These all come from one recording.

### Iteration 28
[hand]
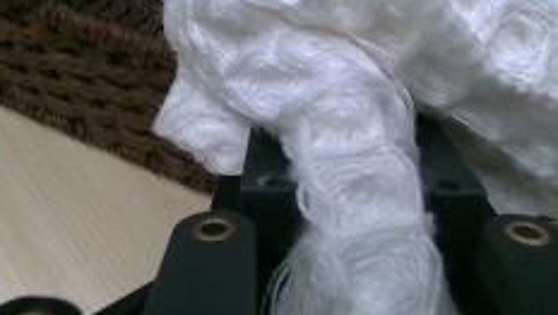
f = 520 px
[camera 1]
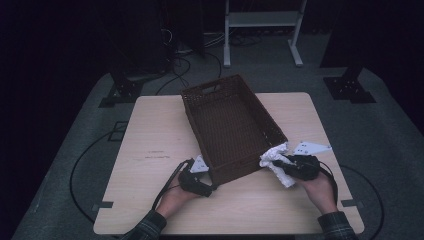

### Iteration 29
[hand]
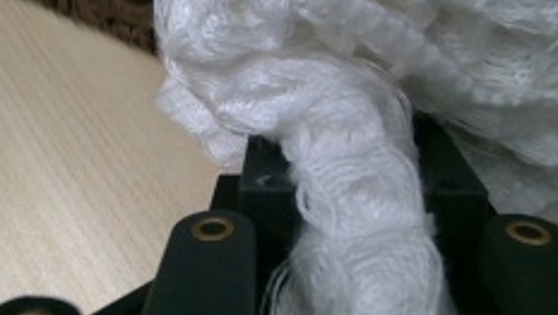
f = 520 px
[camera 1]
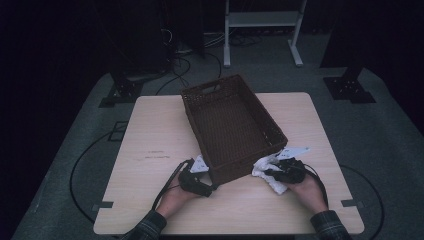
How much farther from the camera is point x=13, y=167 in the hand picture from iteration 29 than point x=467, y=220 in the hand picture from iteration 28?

6.7 centimeters

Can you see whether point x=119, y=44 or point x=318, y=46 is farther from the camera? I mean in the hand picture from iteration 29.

point x=119, y=44

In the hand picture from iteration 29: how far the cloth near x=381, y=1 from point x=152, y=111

8.9 centimeters

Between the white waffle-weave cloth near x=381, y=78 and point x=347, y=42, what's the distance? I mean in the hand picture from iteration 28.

0.8 centimeters

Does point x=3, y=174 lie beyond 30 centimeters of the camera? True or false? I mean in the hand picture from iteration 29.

false

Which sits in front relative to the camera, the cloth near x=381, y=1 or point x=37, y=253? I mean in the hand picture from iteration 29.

the cloth near x=381, y=1

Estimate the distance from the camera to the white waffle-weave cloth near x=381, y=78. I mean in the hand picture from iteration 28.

8.2 centimeters

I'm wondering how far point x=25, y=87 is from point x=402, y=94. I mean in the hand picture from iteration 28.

17.8 centimeters

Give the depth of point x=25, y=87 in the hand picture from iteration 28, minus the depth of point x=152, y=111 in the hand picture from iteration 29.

6.5 centimeters

